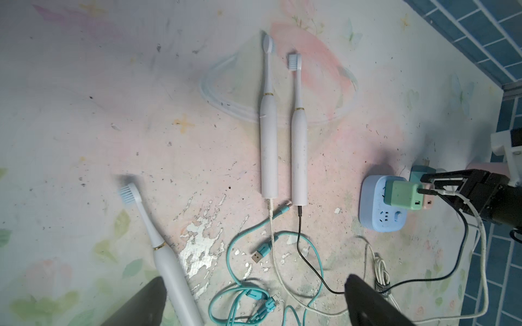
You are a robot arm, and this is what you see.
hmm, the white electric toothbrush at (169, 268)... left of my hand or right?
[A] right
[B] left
B
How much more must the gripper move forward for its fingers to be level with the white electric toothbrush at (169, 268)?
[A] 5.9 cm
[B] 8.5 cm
B
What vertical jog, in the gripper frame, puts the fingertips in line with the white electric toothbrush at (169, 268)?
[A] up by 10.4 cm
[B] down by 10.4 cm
B
